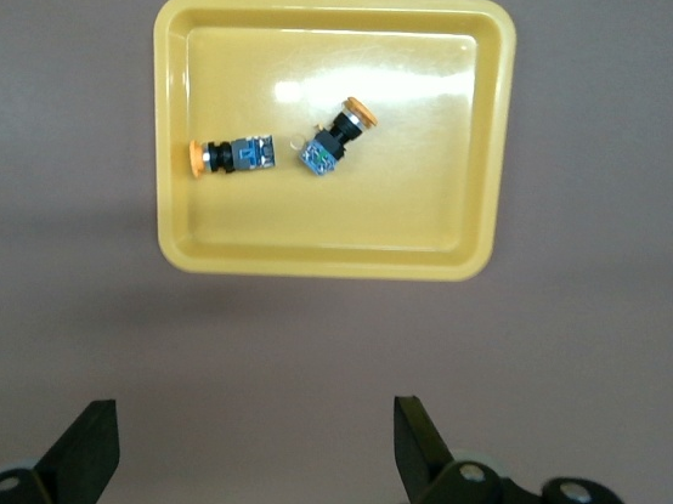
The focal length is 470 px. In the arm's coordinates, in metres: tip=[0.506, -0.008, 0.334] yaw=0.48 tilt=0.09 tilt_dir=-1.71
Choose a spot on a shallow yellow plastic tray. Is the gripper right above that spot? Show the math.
Shallow yellow plastic tray: pixel (250, 63)
Going straight down, the gripper lands at: (289, 232)
Offset right in the picture ≈ -0.036 m
Offset up in the picture ≈ 0.170 m
Picture right, in the arm's axes = (cos(yaw), sin(yaw)) = (cos(0.48), sin(0.48)) = (0.887, 0.462)
Picture up, in the arm's axes = (-sin(yaw), cos(yaw)) = (-0.462, 0.887)
Move = offset right × picture right + offset up × picture up = -0.036 × (0.887, 0.462) + 0.170 × (-0.462, 0.887) = (-0.110, 0.134) m
Goal = tip + move = (0.506, -0.008) + (-0.110, 0.134) = (0.396, 0.126) m
Distance to move = √((-0.110)² + 0.134²) = 0.173 m
Lined up (within 0.02 m)? 0.173 ≥ 0.02, so no
